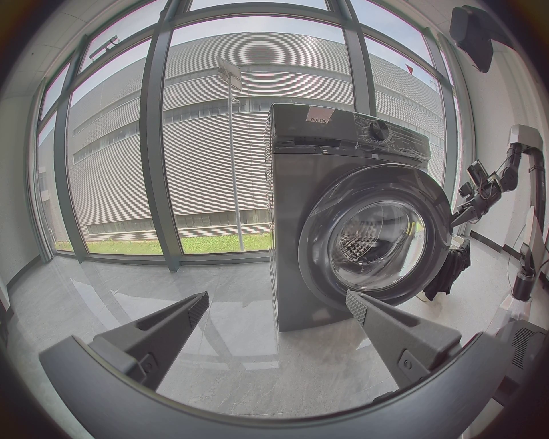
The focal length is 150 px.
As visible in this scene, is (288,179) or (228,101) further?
(228,101)

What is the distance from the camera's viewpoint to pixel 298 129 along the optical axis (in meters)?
0.302

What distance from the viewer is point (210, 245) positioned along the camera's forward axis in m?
1.116

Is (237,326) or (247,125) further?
(247,125)

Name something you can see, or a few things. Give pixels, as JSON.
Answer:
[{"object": "dark cloth", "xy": [452, 274]}]

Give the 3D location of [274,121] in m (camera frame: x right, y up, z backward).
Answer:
(0.000, 0.219, -0.296)

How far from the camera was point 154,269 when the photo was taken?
0.973m

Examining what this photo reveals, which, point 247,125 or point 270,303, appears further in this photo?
point 247,125

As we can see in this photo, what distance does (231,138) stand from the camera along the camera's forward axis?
871 millimetres

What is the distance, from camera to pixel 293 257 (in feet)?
1.378

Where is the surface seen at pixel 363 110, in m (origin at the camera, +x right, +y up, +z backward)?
(0.623, 0.761, -0.791)

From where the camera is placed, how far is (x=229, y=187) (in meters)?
0.984

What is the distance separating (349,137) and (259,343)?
2.642 ft

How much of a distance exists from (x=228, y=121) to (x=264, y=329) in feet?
3.933

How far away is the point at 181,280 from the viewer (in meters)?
0.891

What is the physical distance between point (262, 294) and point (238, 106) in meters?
1.175

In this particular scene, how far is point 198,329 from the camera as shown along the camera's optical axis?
0.564 metres

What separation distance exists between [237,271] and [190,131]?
102.5 cm
